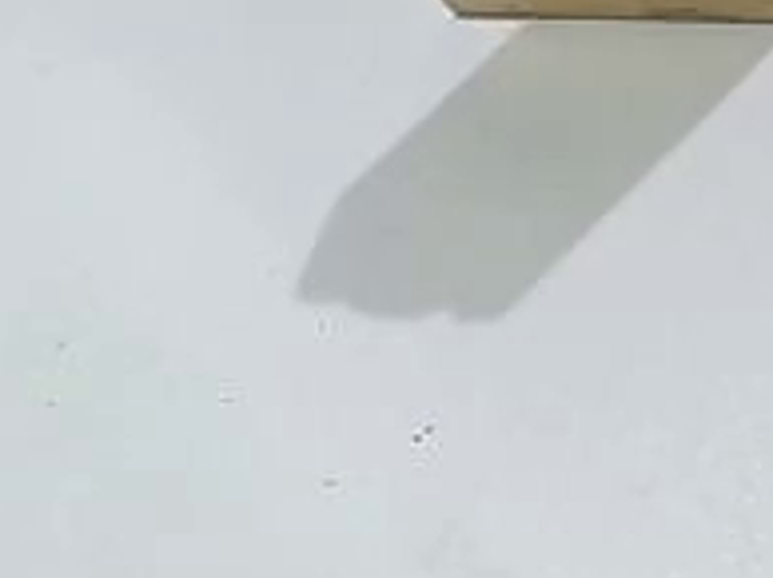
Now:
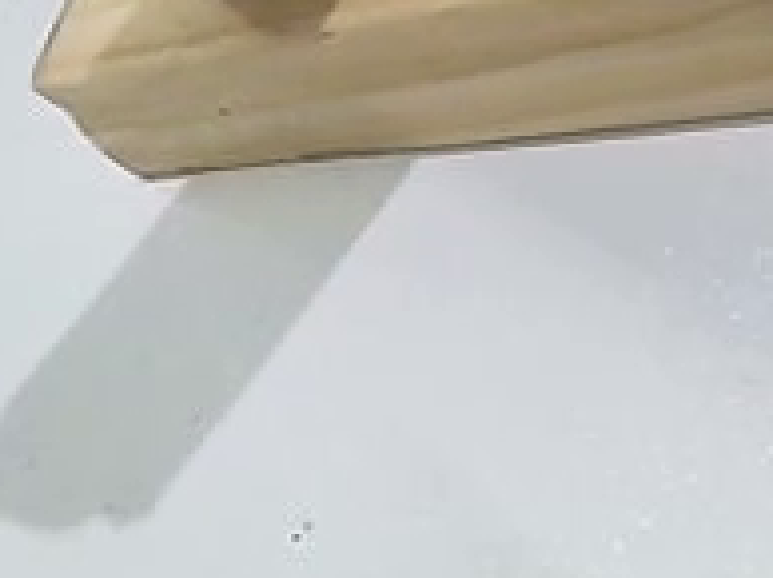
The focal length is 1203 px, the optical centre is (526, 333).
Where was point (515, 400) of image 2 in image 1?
[631, 369]
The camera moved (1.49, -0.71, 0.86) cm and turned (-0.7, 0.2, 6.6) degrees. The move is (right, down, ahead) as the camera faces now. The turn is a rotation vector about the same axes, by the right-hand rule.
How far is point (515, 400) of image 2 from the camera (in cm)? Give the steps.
Same point in image 1: (631, 369)
Lens distortion: small
Without the rotation = (631, 369) rotated by (0.7, -0.2, -6.6) degrees = (629, 342)
Shift in x = 629 - 515 = 114 px
Pixels from centre = 629 - 526 = 103 px
Depth = (focal length * move right - pixels from centre * move ahead) / shift = (1203 * 1.49 - 103 * 0.86) / 114 = (1792.47 - 88.58) / 114 = 1703.89 / 114 = 14.9 cm
